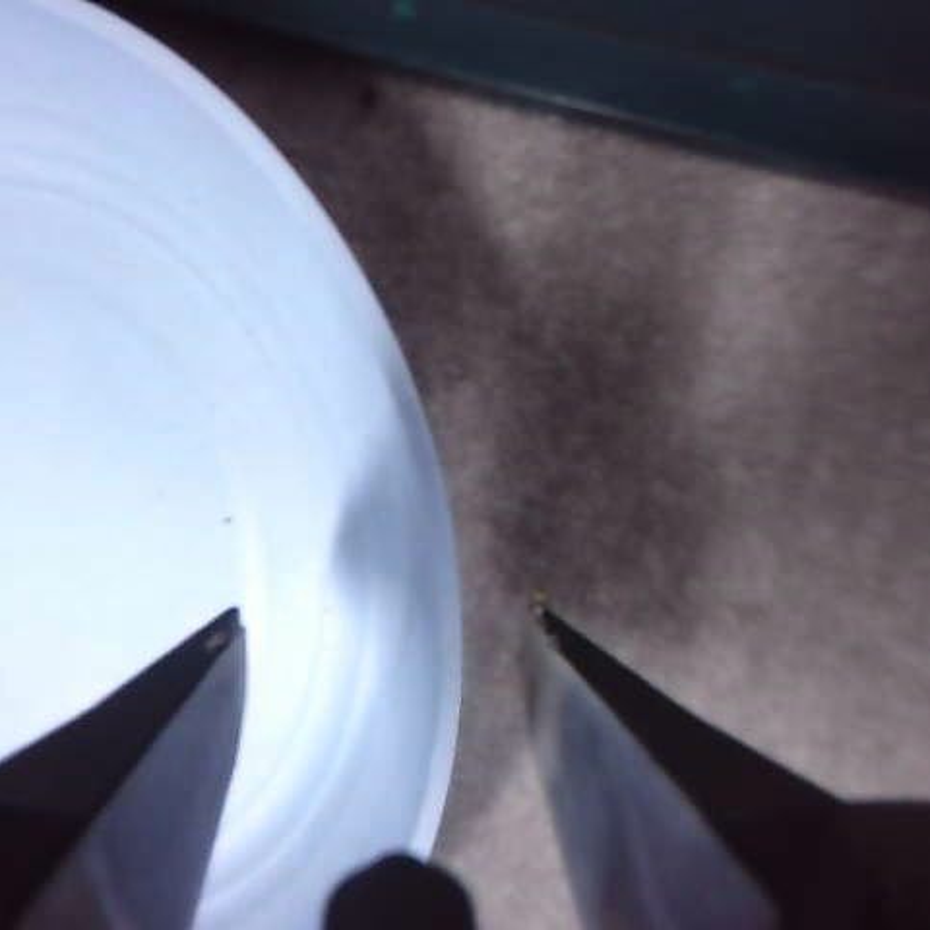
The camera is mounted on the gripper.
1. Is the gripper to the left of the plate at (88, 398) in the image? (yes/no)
no
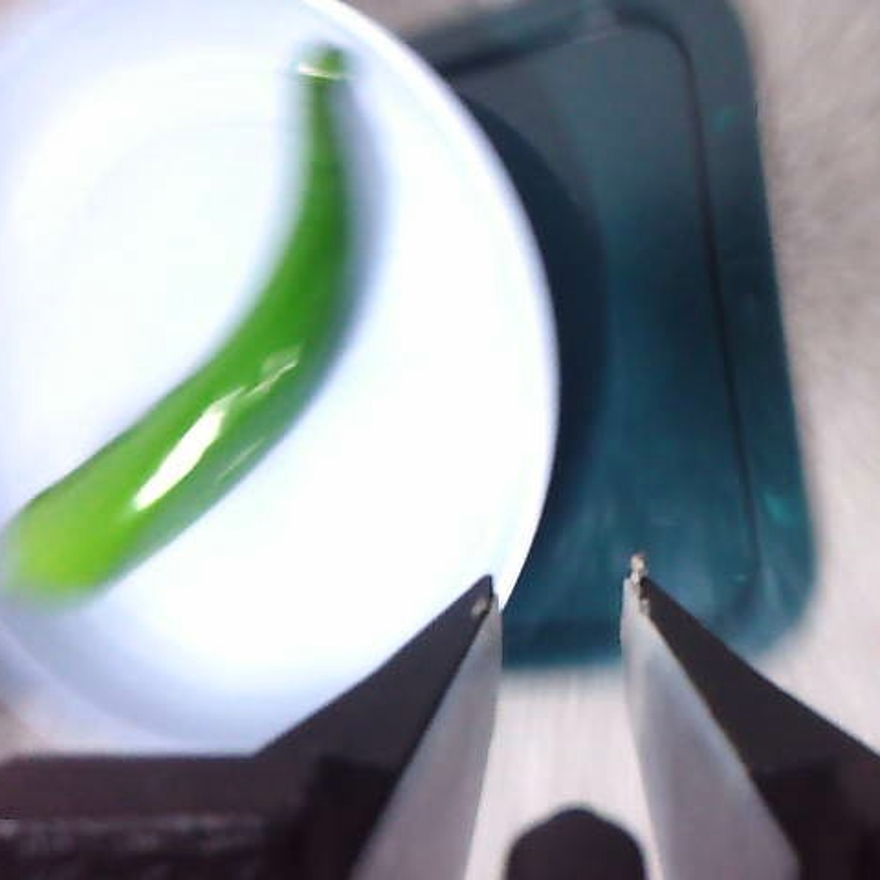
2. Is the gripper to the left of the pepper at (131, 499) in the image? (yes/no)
no
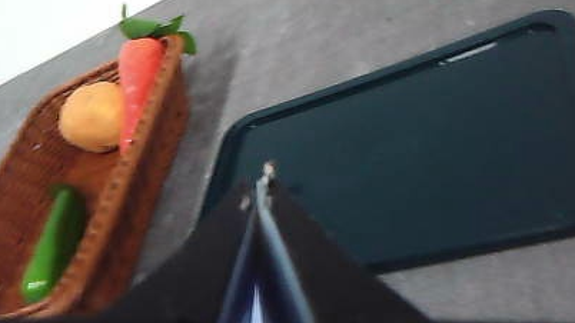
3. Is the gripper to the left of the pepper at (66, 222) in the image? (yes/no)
no
